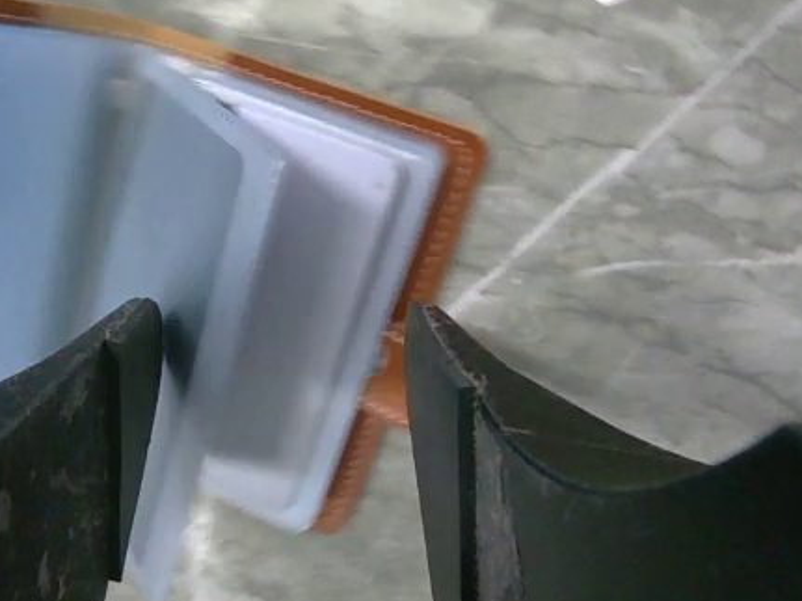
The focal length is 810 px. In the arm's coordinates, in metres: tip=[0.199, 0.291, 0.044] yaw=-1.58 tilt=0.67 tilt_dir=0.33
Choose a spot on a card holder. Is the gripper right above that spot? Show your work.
Card holder: at (294, 123)
Spot straight below the gripper: (315, 285)
Error right in the image ≈ -0.002 m
Error up in the image ≈ 0.035 m
Image right, in the arm's axes = (cos(yaw), sin(yaw)) = (cos(-1.58), sin(-1.58)) = (-0.009, -1.000)
Image up, in the arm's axes = (-sin(yaw), cos(yaw)) = (1.000, -0.009)
Move = error right × image right + error up × image up = -0.002 × (-0.009, -1.000) + 0.035 × (1.000, -0.009) = (0.035, 0.002) m
Goal = tip + move = (0.199, 0.291) + (0.035, 0.002) = (0.234, 0.293) m
Length of the move = √(0.035² + 0.002²) = 0.035 m
Lined up (within 0.02 m)? 0.035 ≥ 0.02, so no
